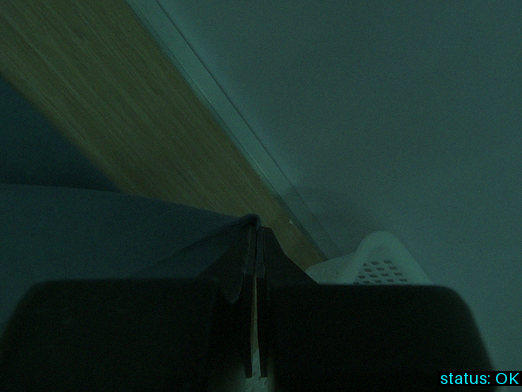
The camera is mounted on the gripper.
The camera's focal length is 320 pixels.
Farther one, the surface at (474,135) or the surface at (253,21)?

The surface at (253,21)

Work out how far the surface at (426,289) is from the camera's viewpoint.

Around 1.4 inches

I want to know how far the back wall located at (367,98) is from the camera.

Around 9.2 inches

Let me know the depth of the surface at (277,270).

Around 3.6 inches

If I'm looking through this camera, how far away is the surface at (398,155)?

Around 9.8 inches

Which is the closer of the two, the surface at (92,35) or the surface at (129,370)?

The surface at (129,370)

